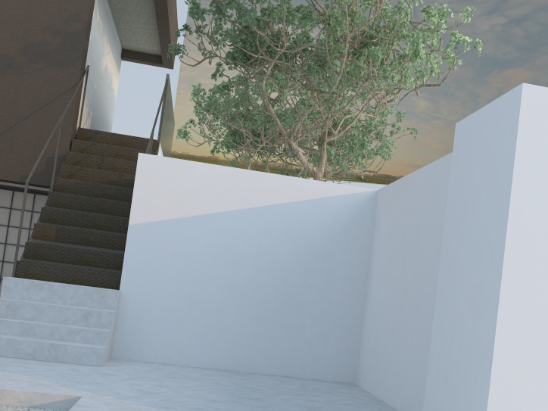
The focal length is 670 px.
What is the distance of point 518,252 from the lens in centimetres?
362

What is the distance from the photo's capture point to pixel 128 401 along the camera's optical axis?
189 inches

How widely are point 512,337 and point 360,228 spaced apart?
4134 mm

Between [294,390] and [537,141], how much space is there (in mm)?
3633

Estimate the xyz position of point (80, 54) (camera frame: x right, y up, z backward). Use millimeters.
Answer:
(-2667, 2068, -9654)

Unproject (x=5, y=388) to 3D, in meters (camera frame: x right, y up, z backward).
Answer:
(-1.90, -1.30, -4.77)

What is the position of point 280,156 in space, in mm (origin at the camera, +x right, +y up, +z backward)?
(167, 1198, -16628)

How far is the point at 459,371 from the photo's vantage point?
13.0ft

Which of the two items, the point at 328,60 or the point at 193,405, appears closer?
the point at 193,405

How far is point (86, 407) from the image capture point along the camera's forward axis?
4413 mm

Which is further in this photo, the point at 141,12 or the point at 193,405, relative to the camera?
the point at 141,12

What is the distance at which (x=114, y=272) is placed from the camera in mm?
7679

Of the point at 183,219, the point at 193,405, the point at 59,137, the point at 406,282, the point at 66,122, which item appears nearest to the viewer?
the point at 193,405

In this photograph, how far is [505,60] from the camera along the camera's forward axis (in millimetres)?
20362

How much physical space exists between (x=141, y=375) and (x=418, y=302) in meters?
2.62

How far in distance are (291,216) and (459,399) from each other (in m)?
3.96

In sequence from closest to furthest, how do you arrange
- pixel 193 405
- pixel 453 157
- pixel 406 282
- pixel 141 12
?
pixel 453 157 < pixel 193 405 < pixel 406 282 < pixel 141 12

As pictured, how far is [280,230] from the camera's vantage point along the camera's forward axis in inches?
297

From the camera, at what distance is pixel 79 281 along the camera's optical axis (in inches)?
291

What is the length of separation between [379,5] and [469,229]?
478 centimetres

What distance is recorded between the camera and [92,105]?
10895 mm

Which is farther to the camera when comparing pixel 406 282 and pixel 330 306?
pixel 330 306

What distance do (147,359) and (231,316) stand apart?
1009 mm
